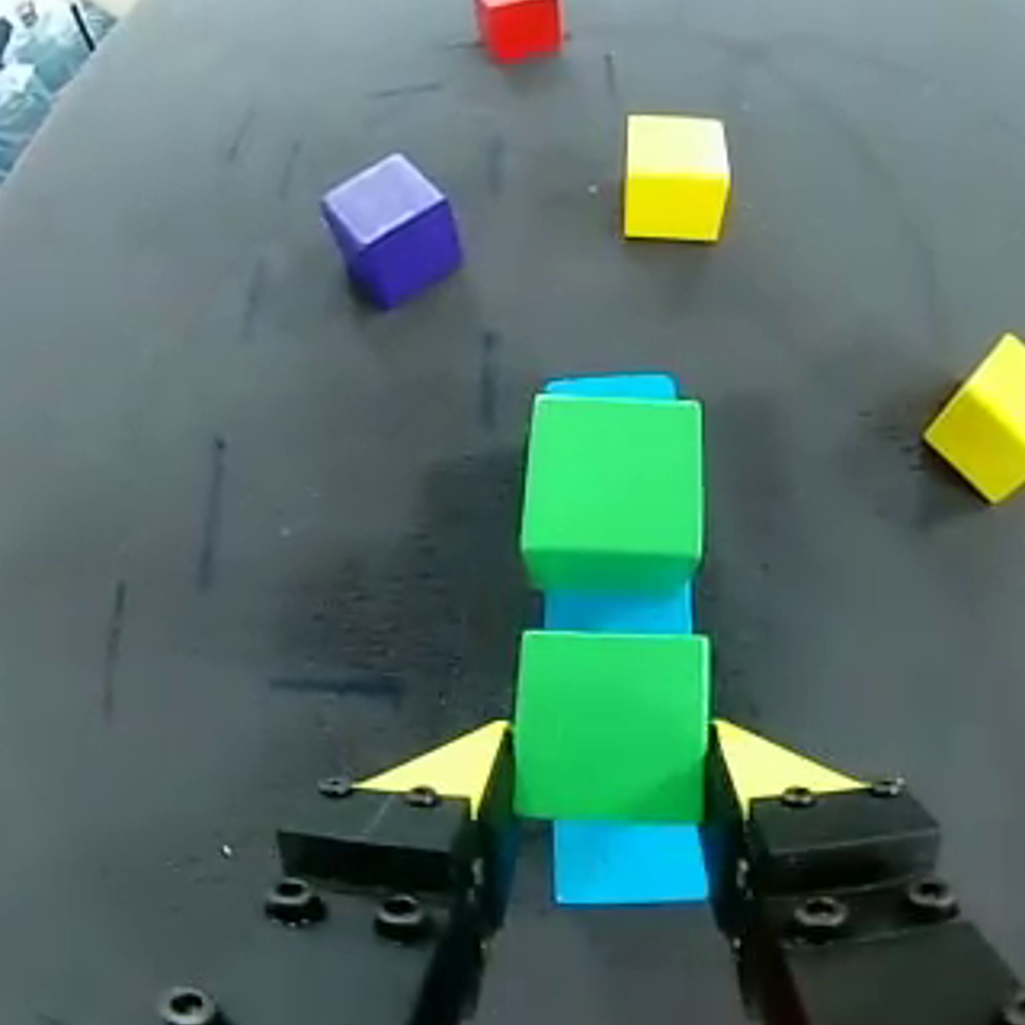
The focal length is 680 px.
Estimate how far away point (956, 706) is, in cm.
15.6
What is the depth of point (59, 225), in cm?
22.2
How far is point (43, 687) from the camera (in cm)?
14.9
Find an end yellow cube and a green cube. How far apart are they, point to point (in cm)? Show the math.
End yellow cube: pixel (680, 174), depth ~ 18.4 cm
Green cube: pixel (616, 703), depth ~ 9.6 cm
Difference in the image plane ~ 12.4 cm
Depth difference = 18.4 - 9.6 = 8.8 cm
Distance = sqrt(difference in the image plane**2 + depth difference**2) = sqrt(12.4**2 + 8.8**2) = 15.2 cm
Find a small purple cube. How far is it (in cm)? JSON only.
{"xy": [389, 219], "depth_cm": 17.5}
